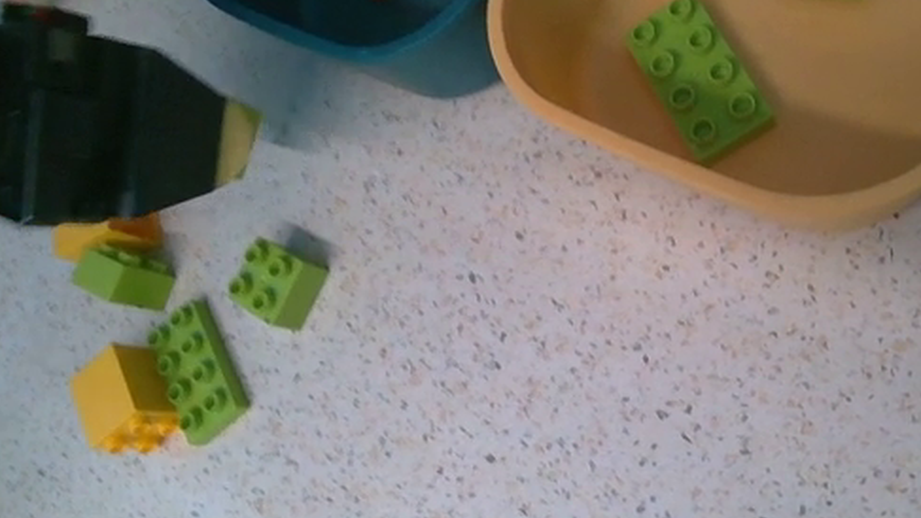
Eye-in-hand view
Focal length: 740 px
If the wrist camera were rolled a full turn about its viewing axis before the shot, which side of the orange-yellow brick at pixel column 123, row 407 would the small green brick at pixel column 717, row 106 appear on, right or left?
Answer: Right.
To move the view from the small green brick at pixel column 717, row 106 over to the orange-yellow brick at pixel column 123, row 407, should the frame pan left or right?
Answer: Left.
